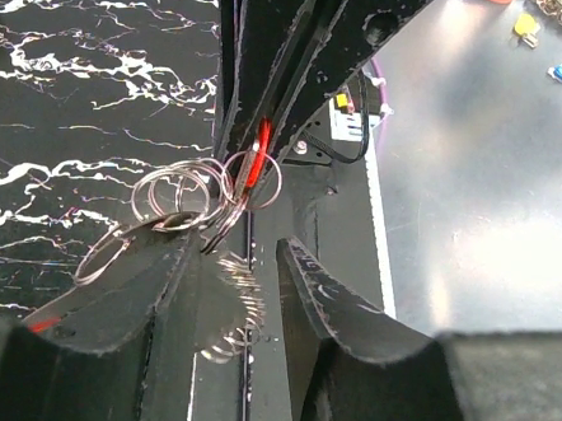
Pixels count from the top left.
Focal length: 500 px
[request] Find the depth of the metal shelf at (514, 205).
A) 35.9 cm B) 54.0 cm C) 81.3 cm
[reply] B
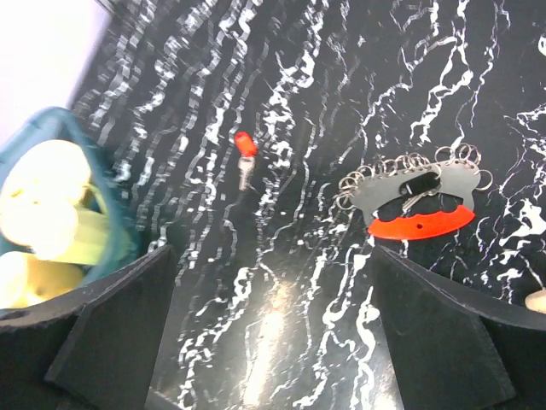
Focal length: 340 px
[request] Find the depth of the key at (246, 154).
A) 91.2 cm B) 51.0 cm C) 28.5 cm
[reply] B
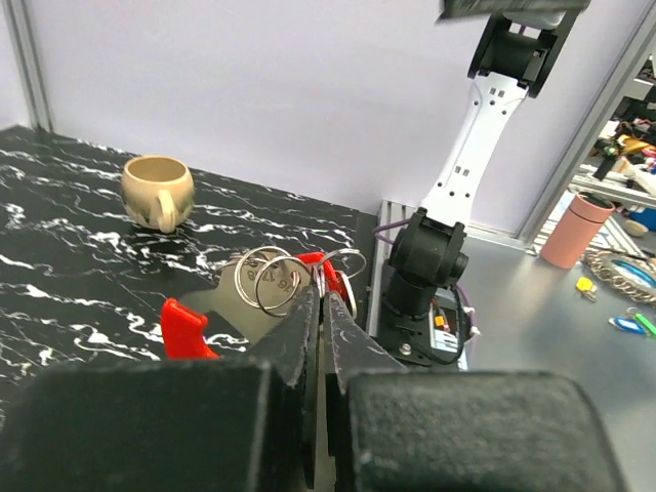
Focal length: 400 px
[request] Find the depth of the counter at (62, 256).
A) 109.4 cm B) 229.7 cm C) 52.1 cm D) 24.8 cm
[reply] C
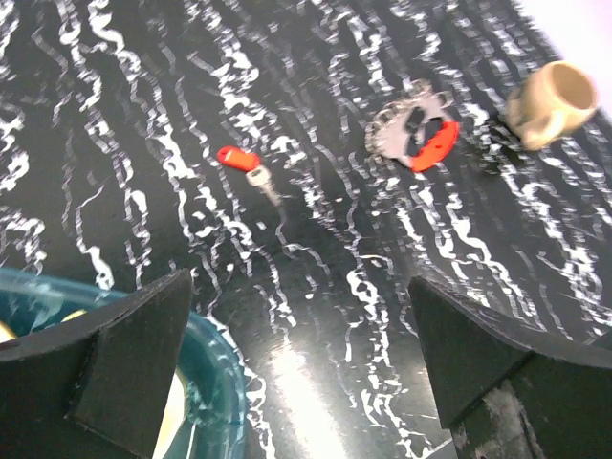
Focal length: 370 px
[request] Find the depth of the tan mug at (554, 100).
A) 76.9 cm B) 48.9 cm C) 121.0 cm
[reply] B
